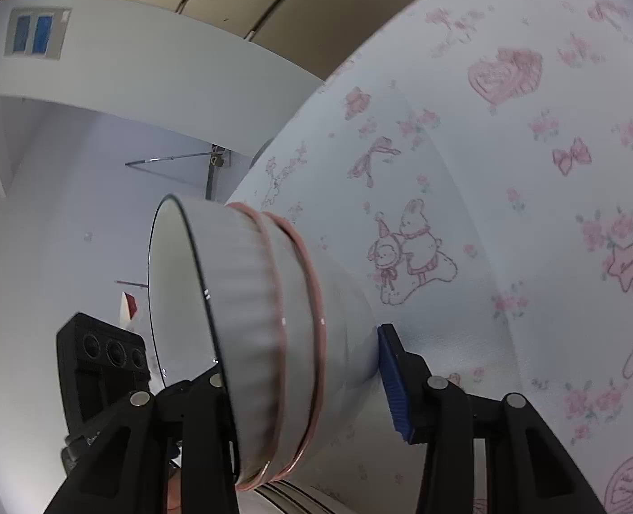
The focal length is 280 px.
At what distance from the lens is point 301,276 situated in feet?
0.274

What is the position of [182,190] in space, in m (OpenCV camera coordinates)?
(-1.463, -0.724, 2.691)

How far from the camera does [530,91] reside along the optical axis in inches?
3.09

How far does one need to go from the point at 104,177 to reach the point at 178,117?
1523 mm

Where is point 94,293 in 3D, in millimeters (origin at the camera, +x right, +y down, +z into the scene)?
(-1925, 311, 1798)

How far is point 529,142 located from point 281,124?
170.4 cm

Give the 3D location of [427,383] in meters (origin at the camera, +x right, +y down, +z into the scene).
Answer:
(0.034, 0.040, 0.075)

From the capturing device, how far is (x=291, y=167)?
0.715ft

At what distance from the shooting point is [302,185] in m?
0.202

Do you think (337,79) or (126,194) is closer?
(337,79)

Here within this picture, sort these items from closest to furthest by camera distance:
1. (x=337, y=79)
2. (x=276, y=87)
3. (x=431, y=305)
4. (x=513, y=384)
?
(x=513, y=384), (x=431, y=305), (x=337, y=79), (x=276, y=87)

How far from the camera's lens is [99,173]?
2.064 metres

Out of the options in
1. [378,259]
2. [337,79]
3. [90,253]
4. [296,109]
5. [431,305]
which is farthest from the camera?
[90,253]

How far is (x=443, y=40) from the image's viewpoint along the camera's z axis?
0.116 m

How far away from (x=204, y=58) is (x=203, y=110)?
35.5 cm

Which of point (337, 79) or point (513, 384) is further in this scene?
point (337, 79)

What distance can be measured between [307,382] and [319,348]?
0.011 meters

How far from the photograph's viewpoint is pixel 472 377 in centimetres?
8.8

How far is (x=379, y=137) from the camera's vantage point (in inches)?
5.84

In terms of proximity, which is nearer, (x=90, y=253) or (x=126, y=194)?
(x=90, y=253)

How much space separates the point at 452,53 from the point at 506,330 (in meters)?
0.148

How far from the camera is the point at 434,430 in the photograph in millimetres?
59

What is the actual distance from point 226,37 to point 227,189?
1.648m
